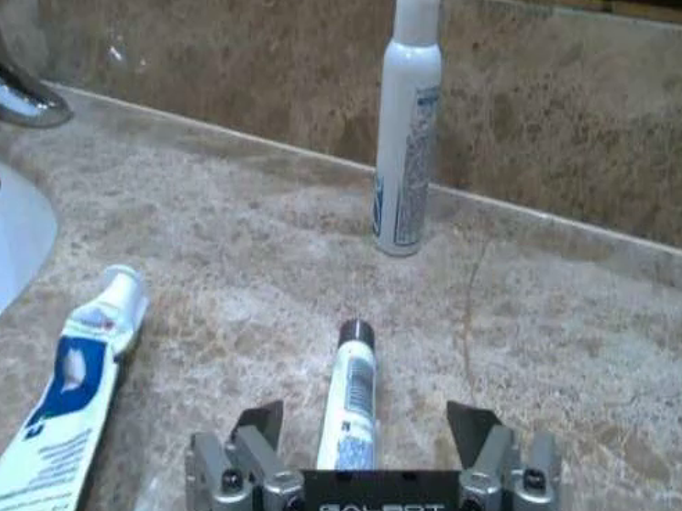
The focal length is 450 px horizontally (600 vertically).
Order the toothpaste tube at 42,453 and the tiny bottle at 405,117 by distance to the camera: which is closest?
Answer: toothpaste tube
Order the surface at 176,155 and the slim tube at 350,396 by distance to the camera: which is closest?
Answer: slim tube at 350,396
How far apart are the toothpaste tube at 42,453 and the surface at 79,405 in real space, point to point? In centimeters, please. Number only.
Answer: 2.1
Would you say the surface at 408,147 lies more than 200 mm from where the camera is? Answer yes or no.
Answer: Yes.
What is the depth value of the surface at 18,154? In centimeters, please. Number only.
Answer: 42.2
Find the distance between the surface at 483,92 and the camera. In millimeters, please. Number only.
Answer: 360
